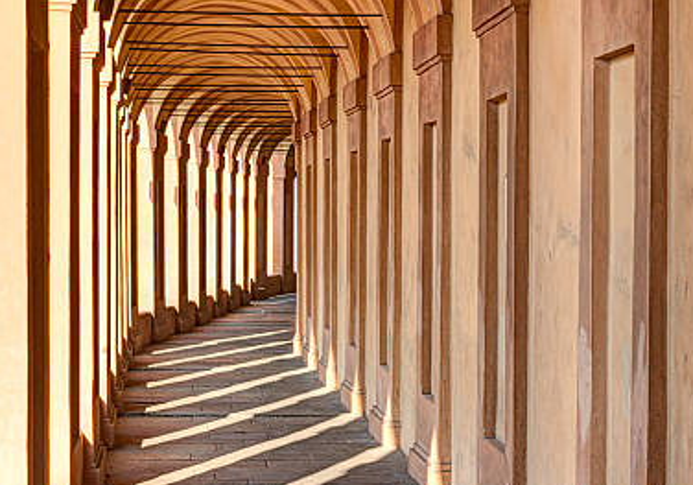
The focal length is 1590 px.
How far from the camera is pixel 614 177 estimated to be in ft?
30.2

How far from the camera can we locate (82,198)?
13.9 m

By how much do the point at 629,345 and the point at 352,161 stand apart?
14.7 metres

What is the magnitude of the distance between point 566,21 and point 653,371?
3205mm

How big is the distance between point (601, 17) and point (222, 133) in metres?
39.4

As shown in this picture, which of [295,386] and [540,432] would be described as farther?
[295,386]

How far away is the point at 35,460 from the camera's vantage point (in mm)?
9468

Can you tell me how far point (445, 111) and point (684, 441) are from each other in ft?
25.4

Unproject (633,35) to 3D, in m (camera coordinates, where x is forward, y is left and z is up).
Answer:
(8.39, -1.52, 1.10)

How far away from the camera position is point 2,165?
835 cm

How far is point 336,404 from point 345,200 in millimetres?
3286

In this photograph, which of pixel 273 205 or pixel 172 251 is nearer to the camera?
pixel 172 251

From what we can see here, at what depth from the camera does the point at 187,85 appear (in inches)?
1368

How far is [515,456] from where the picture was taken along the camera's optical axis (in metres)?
11.6

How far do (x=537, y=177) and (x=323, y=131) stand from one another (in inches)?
657

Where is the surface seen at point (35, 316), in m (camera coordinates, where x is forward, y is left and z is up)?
(9.28, 1.79, -0.42)

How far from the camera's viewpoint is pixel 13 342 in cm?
850

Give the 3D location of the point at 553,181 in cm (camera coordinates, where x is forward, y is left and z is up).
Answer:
(1084, -142, 42)

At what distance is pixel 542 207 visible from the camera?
11.2 metres

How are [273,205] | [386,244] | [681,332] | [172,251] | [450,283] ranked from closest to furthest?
[681,332], [450,283], [386,244], [172,251], [273,205]

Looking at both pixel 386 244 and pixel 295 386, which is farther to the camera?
pixel 295 386

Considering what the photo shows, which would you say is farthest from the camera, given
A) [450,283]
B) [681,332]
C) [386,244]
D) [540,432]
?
[386,244]

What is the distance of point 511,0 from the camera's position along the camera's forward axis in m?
11.7
